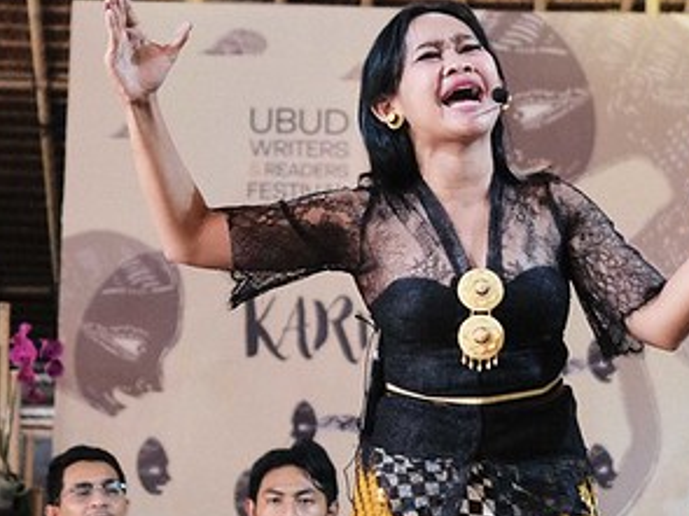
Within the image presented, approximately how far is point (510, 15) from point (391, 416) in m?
4.15

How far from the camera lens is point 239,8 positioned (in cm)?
637

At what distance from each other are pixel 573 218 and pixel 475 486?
386 millimetres

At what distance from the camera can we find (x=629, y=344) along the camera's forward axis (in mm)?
2551

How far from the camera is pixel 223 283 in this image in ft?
20.0

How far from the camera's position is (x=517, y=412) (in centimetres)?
239

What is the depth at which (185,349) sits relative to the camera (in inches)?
237

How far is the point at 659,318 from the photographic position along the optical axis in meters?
2.42

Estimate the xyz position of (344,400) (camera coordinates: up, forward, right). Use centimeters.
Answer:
(-41, 601, 0)

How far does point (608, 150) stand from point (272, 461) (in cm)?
230

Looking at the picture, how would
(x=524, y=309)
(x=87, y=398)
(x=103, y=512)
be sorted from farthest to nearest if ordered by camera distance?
(x=87, y=398)
(x=103, y=512)
(x=524, y=309)

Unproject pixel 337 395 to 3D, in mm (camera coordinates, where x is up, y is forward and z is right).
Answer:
(-398, 6019, -20)

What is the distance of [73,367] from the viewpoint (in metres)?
5.96

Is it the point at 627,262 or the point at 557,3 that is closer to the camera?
the point at 627,262

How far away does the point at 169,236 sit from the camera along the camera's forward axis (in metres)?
2.53

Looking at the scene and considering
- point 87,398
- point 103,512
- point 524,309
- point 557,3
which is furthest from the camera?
point 557,3

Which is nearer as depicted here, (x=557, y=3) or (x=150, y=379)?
(x=150, y=379)

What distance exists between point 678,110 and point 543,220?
399 cm

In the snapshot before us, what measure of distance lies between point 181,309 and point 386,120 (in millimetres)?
3557

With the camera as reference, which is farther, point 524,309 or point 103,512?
point 103,512

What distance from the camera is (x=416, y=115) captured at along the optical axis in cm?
250

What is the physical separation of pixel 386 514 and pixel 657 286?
42 centimetres

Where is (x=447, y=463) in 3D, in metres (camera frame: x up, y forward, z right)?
(-0.23, 2.37, 0.12)
